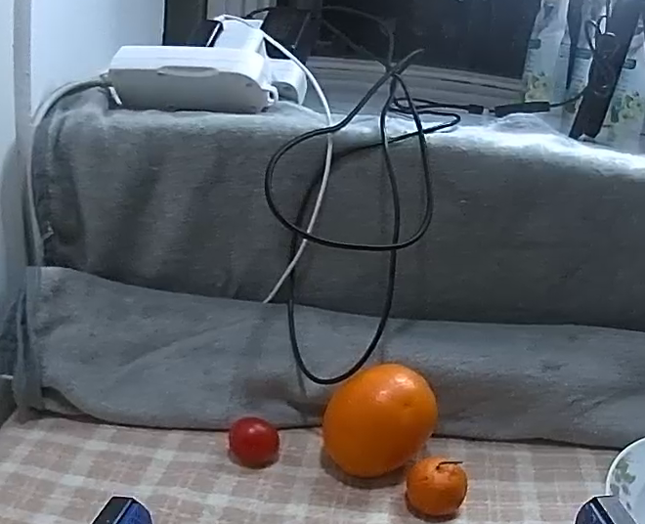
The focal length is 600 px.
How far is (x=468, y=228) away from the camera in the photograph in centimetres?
41.5

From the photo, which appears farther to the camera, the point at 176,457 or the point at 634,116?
the point at 634,116

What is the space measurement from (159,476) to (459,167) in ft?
0.93

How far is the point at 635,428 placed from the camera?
0.39m

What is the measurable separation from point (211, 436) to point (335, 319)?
0.394 feet

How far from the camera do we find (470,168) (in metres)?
0.40

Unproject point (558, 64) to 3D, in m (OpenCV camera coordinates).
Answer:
(0.311, -0.276, 0.742)

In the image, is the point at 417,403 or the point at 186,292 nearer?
the point at 417,403

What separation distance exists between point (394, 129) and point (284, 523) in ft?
0.87

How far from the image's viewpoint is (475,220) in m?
0.41

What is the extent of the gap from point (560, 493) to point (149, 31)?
61.8 centimetres

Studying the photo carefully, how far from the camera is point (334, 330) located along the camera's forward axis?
41.8 cm

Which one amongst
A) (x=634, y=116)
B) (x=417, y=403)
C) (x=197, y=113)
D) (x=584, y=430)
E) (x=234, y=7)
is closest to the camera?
(x=417, y=403)

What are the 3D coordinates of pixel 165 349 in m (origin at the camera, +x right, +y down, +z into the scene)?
(-0.112, 0.060, 0.418)

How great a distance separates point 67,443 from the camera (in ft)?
1.24

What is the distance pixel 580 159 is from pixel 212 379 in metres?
0.30

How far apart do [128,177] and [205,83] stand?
8.9cm

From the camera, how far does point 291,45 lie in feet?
1.56

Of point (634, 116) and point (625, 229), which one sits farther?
point (634, 116)

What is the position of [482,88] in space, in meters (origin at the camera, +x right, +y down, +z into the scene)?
(0.308, -0.349, 1.130)

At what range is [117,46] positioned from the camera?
1.842 ft

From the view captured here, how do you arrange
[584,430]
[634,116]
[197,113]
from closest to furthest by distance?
[584,430] → [197,113] → [634,116]

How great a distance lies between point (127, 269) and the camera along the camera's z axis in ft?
1.47
